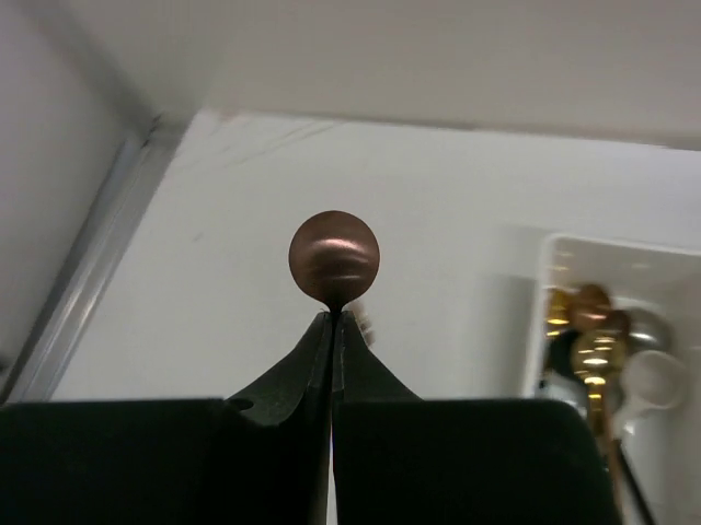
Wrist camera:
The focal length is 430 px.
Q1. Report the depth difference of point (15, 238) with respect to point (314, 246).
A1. 17.2 inches

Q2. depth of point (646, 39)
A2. 16.1 inches

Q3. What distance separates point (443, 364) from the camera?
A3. 17.6 inches

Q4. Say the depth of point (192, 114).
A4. 26.8 inches

